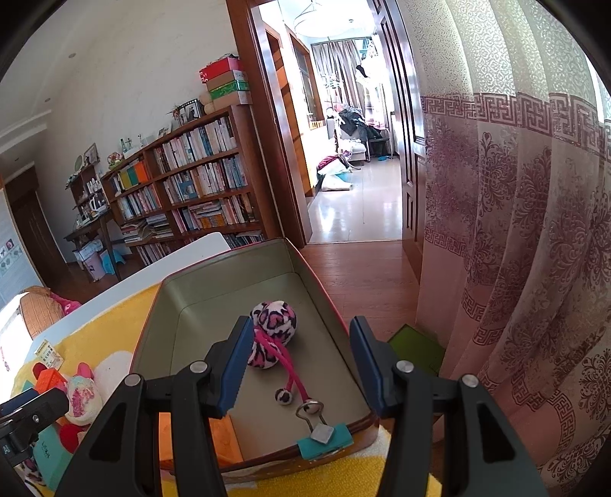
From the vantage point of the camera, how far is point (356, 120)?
372.1 cm

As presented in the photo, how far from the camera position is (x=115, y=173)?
5.178ft

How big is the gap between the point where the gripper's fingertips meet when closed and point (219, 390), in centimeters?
6.8

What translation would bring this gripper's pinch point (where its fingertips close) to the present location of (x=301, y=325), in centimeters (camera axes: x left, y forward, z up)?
(-0.1, 10.7, -3.0)

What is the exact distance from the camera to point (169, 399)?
61mm

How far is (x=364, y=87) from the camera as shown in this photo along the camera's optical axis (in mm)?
3163

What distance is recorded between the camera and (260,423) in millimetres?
151

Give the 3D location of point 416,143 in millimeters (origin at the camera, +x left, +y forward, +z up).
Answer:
(-534, 883, 536)

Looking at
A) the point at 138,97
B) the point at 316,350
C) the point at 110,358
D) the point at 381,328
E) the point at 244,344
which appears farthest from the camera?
the point at 138,97

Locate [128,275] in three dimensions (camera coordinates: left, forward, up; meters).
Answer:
(1.871, 2.059, -0.156)

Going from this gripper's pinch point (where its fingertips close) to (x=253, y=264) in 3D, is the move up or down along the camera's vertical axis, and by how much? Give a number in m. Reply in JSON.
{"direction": "up", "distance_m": 0.032}

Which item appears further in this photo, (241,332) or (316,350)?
(316,350)

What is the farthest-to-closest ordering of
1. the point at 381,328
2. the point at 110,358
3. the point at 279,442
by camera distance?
the point at 381,328, the point at 110,358, the point at 279,442

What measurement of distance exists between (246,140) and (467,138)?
45.88 inches

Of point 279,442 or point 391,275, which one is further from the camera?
point 391,275

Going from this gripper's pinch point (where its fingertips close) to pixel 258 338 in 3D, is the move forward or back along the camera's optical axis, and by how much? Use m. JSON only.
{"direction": "forward", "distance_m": 0.056}

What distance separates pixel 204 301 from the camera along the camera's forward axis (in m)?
0.309

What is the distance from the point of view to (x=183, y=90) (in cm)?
117.9

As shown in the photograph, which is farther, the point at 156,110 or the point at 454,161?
the point at 156,110

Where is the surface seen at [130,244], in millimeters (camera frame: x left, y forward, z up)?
(1673, 1878, 161)

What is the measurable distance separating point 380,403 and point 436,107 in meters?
0.678

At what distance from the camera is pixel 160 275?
439 mm

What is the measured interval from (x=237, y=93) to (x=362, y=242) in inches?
52.38

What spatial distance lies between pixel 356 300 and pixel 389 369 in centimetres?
119.9

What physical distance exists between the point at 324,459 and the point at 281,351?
0.092m

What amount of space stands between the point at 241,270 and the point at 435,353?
80.3 centimetres

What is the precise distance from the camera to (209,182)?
56.61 inches
